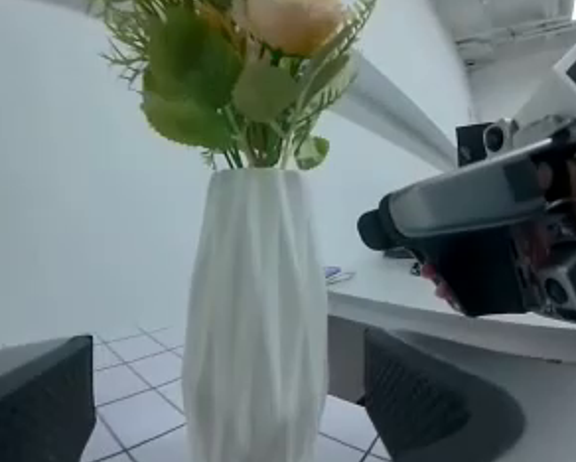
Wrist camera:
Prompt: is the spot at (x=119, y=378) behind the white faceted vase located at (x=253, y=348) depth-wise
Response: Yes

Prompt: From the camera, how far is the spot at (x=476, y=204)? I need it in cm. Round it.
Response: Its depth is about 13 cm.

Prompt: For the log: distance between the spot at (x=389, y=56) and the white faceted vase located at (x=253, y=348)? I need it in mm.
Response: Straight line: 1350 mm.

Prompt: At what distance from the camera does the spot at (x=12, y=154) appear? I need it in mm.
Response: Maybe 334 mm.

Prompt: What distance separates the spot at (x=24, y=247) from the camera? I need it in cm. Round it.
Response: 36 cm or so.

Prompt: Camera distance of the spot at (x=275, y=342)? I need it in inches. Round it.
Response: The depth is 5 in.

